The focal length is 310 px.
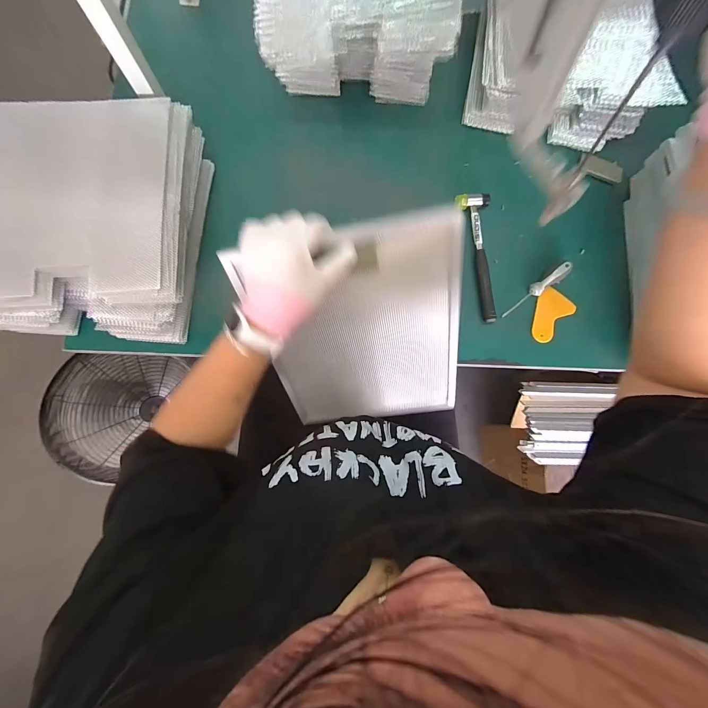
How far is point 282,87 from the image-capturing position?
59.9cm

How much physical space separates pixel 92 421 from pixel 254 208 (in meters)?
0.72

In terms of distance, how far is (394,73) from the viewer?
56.9 cm

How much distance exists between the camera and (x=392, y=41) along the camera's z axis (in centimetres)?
42.9

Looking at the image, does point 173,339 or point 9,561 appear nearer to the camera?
point 173,339

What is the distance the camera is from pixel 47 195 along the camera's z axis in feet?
1.65

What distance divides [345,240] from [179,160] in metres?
0.34

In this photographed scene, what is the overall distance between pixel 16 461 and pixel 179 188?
1.50 m

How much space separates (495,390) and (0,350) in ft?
6.37

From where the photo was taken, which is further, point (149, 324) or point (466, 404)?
point (466, 404)

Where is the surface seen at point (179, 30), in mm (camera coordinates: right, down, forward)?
(-386, -714, 687)

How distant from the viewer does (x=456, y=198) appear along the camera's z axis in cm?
58.6

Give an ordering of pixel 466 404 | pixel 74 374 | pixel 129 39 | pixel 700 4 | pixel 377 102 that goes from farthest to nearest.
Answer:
pixel 466 404 > pixel 74 374 > pixel 377 102 > pixel 129 39 > pixel 700 4

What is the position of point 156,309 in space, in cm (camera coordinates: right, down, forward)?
(-29.4, -6.7, 46.5)

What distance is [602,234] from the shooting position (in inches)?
22.16

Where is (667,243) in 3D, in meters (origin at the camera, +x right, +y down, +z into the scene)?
(0.217, -0.077, 0.216)

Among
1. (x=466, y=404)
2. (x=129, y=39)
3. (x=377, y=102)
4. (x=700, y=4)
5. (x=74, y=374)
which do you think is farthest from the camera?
(x=466, y=404)

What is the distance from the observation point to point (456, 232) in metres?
0.35

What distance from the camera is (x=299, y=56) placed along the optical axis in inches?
17.81

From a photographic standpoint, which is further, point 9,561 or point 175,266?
point 9,561

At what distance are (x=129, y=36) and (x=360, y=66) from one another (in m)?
0.36

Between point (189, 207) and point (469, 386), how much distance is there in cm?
103.6

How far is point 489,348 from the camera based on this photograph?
664 millimetres
